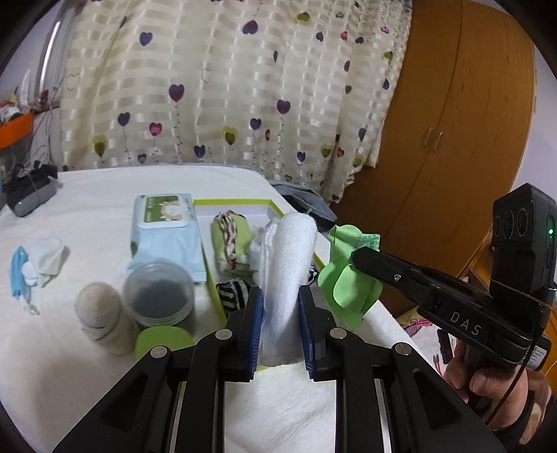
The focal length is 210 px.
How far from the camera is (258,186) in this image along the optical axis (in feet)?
1.730

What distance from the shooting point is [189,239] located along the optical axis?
22.9cm

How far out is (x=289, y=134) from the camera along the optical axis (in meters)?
0.841

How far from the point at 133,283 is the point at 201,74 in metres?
0.625

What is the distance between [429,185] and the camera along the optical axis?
2.360ft

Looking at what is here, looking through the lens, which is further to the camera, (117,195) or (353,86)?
(353,86)

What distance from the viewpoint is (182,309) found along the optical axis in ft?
0.525

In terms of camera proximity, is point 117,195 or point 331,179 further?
point 331,179

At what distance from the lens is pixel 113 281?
0.207 m

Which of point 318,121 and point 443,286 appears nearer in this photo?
point 443,286

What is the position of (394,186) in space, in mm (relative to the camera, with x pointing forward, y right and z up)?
(871, 539, 233)

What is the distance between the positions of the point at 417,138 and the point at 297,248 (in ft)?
3.104

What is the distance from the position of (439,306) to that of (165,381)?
12.7cm

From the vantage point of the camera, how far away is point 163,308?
155 millimetres

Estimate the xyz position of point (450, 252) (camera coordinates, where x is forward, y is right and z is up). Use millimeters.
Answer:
(667, 702, -65)

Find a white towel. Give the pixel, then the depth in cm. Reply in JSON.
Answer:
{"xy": [288, 258], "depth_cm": 12.5}

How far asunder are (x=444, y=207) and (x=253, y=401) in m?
0.908

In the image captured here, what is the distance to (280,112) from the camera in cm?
78.3
